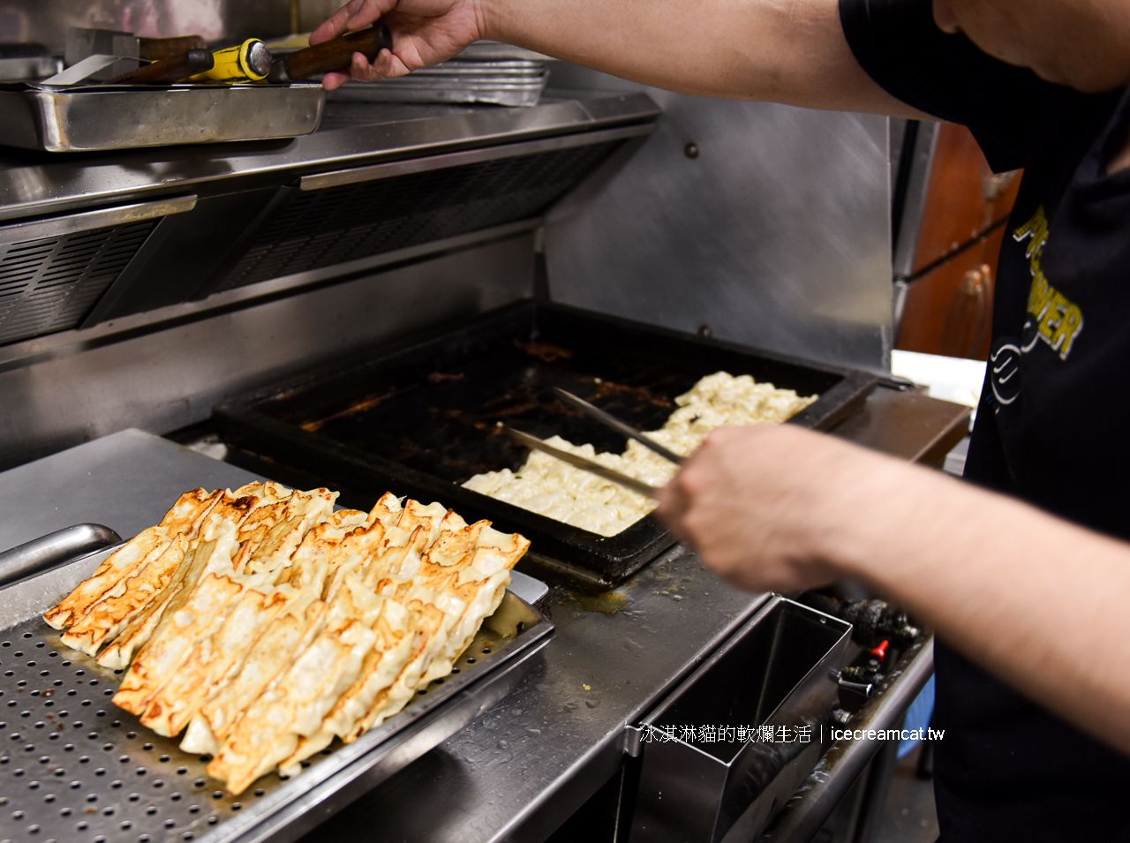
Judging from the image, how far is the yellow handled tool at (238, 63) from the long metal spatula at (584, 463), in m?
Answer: 0.49
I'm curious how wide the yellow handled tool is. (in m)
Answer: 0.03
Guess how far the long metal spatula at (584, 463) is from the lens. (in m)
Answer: 1.29
